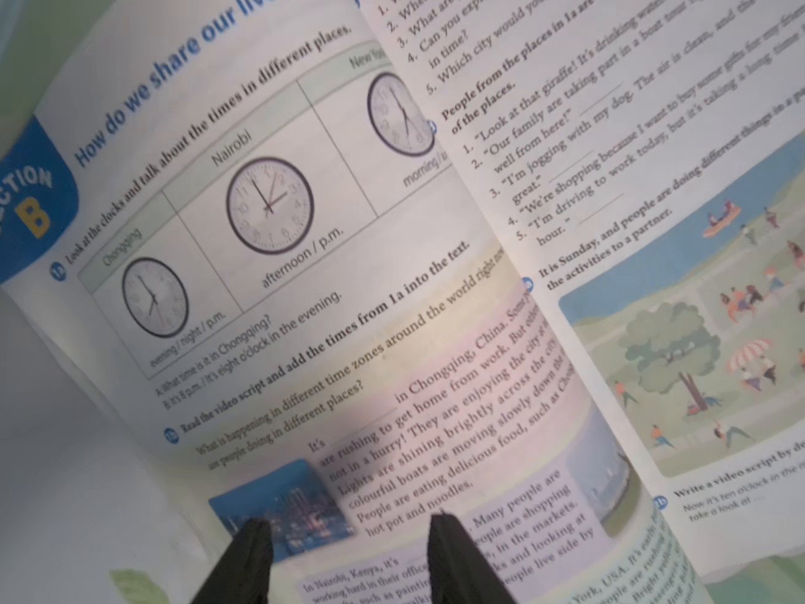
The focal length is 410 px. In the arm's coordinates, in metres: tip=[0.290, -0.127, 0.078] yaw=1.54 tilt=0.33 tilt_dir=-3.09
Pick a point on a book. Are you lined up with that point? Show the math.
Book: at (430, 212)
Spot straight below the gripper: (361, 390)
Gap right in the picture: about 0.022 m
Gap up in the picture: about 0.063 m
Picture right, in the arm's axes = (cos(yaw), sin(yaw)) = (cos(1.54), sin(1.54)) = (0.031, 1.000)
Picture up, in the arm's axes = (-sin(yaw), cos(yaw)) = (-1.000, 0.031)
Move = gap right * picture right + gap up * picture up = 0.022 * (0.031, 1.000) + 0.063 * (-1.000, 0.031) = (-0.062, 0.024) m
Target = tip + move = (0.290, -0.127) + (-0.062, 0.024) = (0.228, -0.103) m
Length of the move = sqrt((-0.062)^2 + 0.024^2) = 0.066 m
Lined up (within 0.02 m)? 0.066 >= 0.02, so no
